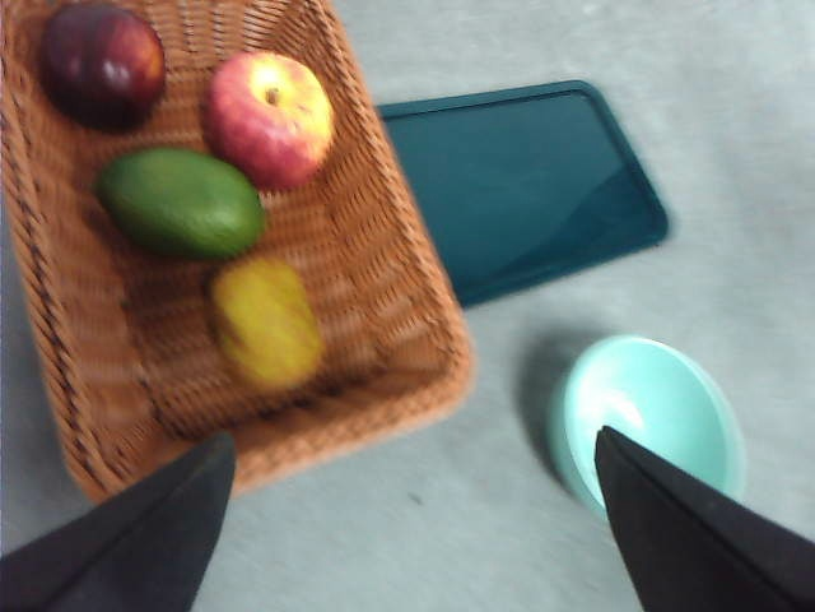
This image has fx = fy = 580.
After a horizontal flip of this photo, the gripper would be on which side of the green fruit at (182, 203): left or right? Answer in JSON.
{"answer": "left"}
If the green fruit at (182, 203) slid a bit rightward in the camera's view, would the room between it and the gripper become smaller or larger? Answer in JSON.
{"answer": "smaller"}
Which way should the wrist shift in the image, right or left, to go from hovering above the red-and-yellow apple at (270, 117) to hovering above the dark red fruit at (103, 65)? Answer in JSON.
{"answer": "left"}
